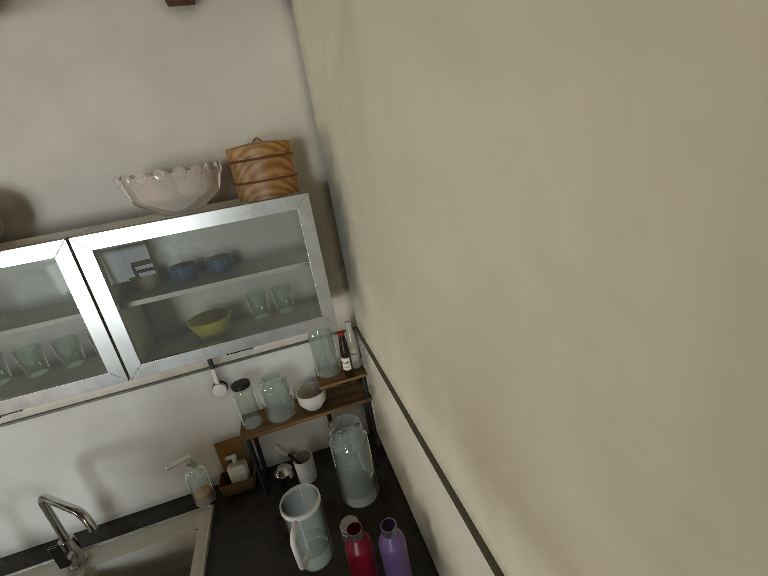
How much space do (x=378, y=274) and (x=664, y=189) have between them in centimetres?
76.1

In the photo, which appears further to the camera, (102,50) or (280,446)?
(280,446)

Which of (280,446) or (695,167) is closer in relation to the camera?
(695,167)

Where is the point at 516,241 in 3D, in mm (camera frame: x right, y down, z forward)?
(122, -43, 363)

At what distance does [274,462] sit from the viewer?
1625 mm

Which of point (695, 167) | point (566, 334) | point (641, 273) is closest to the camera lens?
point (695, 167)

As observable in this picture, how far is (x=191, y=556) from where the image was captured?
1.415 metres

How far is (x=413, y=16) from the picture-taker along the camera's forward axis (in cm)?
45.0

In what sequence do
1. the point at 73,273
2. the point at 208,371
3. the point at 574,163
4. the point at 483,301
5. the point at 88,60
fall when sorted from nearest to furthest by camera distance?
the point at 574,163, the point at 483,301, the point at 73,273, the point at 88,60, the point at 208,371

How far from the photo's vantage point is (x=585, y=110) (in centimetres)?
25.3

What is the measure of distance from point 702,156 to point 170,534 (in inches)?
69.26

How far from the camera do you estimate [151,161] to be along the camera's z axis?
1202 mm

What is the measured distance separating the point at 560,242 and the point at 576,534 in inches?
11.58

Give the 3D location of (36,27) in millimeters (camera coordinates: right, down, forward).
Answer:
(-917, -687, 1040)

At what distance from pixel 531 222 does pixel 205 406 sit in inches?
57.84

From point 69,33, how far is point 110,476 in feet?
4.709

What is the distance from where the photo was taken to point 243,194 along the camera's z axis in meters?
1.137

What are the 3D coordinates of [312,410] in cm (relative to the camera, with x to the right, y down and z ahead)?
(-26.5, 45.5, 146.3)

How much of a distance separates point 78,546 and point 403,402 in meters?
1.240

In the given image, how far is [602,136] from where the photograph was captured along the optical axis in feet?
0.807

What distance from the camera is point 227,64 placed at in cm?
118.5

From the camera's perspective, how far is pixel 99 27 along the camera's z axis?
1077 mm

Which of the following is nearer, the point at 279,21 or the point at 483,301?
the point at 483,301
